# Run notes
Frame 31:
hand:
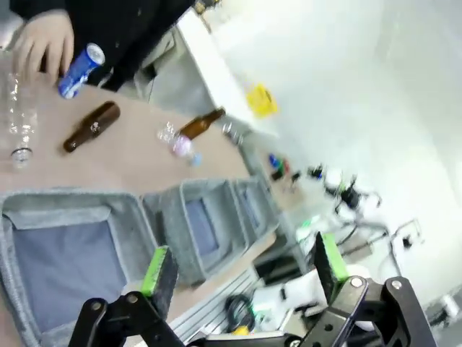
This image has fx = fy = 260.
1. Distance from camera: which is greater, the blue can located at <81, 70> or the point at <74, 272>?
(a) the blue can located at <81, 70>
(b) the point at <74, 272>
(a)
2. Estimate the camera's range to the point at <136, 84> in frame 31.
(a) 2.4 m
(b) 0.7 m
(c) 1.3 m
(a)
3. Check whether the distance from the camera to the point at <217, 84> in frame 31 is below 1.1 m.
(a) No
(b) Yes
(a)
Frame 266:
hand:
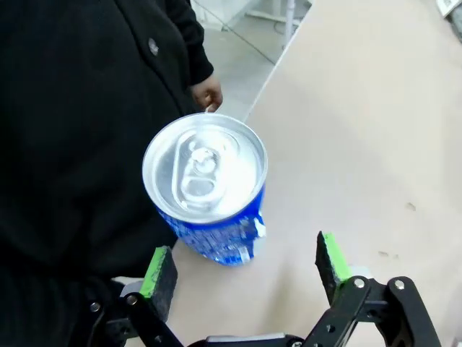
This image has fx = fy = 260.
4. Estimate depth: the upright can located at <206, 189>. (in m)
0.1 m
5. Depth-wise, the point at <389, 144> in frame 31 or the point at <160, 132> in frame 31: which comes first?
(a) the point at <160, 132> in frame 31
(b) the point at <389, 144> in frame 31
(a)
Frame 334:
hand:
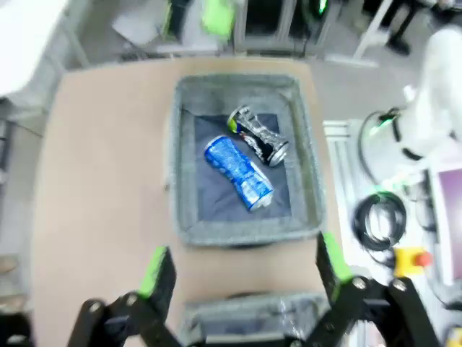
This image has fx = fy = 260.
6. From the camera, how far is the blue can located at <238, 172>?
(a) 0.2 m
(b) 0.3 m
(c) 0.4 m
(c)
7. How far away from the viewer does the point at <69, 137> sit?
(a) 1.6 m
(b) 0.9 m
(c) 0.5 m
(c)
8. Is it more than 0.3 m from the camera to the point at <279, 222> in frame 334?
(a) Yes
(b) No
(a)
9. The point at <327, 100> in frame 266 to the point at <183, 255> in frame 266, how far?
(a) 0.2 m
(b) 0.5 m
(a)
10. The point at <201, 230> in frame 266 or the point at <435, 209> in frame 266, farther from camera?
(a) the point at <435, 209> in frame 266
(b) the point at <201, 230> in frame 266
(a)
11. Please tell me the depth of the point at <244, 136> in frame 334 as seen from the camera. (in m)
0.5 m
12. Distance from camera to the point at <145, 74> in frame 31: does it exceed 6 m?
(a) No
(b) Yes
(a)
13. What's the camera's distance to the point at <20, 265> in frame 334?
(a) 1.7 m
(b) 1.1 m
(b)
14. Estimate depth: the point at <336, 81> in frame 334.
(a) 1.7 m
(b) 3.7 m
(a)
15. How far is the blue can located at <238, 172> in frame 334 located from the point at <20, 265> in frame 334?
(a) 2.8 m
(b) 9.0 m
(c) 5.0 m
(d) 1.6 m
(d)
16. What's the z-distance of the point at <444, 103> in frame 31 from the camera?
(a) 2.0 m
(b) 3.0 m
(a)
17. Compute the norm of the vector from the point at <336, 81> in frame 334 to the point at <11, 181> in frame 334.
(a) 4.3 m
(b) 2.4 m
(b)
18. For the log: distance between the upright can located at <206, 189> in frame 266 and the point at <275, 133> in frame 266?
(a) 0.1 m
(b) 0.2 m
(b)
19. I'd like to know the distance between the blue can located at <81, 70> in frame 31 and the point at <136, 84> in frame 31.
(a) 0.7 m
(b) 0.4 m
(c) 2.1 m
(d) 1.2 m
(c)
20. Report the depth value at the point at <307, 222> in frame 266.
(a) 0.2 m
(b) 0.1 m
(a)
